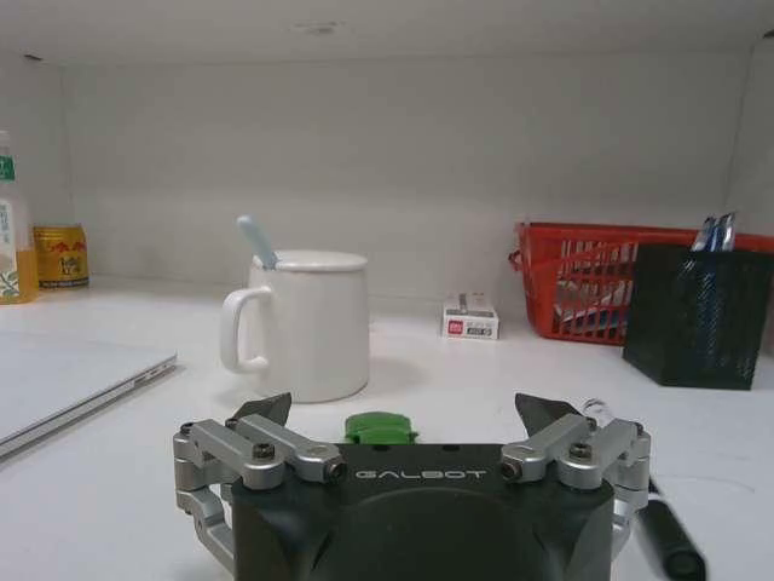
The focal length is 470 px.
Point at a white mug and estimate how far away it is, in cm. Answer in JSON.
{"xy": [307, 320], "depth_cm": 31.0}
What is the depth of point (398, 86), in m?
0.64
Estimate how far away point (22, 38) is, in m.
0.61
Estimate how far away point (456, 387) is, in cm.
35.7
